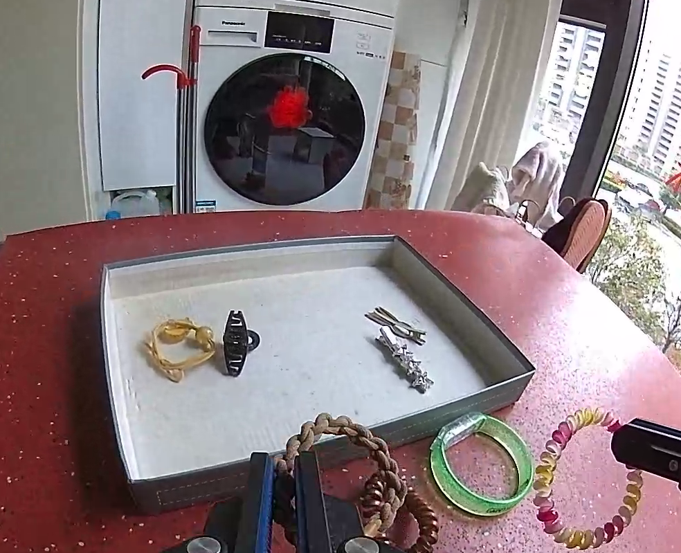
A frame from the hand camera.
Question: In this picture, how far from the camera is pixel (145, 205)?
Answer: 1237 mm.

Question: Which is closest to the camera between pixel (369, 30) and the red speckled round table seen at (18, 504)?
Answer: The red speckled round table seen at (18, 504).

Question: Let me know whether pixel (522, 85) is farther from the camera than 600 mm.
Answer: Yes.

Question: distance from pixel (522, 85) to pixel (248, 136)?
Answer: 817 mm.

Question: How far does pixel (234, 392) lie from the point of view of this shot?
Answer: 268 mm.

Question: what is distance of pixel (597, 157) to the camera
Answer: 1088 mm.

Question: Pixel (320, 386) and pixel (248, 136): how much farther off is the second one?
Answer: 921 mm.

